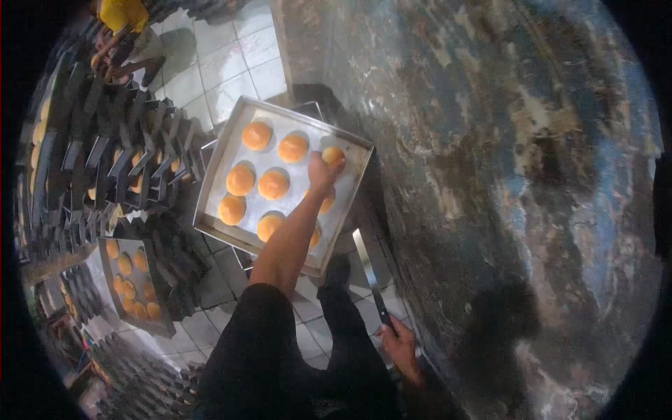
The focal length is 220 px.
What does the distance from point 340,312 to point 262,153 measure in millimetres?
658

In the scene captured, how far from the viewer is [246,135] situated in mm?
585

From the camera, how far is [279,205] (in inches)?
26.33

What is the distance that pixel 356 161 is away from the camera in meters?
0.687

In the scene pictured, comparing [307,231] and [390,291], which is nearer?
[307,231]

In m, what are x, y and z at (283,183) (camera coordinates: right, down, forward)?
(-0.184, -0.072, 0.646)

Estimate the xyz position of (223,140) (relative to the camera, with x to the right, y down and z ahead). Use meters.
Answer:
(-0.389, -0.216, 0.598)

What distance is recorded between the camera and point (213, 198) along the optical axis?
63.9 cm

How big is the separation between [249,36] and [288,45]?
0.847 m

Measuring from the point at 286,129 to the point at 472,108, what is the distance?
572 millimetres

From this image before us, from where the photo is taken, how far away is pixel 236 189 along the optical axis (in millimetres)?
602

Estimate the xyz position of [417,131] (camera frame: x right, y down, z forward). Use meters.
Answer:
(0.146, -0.147, 0.382)

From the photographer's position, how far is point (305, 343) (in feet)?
3.795

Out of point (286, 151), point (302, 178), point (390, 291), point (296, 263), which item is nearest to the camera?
point (296, 263)

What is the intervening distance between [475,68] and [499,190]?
0.536 feet

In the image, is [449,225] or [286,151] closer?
[449,225]

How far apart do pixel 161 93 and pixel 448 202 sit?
156.5cm

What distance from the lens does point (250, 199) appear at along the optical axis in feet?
2.176

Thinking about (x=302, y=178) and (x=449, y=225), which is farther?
(x=302, y=178)

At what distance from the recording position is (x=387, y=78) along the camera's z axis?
38.0 cm

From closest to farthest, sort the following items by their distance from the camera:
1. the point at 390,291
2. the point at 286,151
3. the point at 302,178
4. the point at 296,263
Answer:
the point at 296,263 → the point at 286,151 → the point at 302,178 → the point at 390,291

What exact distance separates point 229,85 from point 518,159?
1.361 metres

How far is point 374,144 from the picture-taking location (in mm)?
627
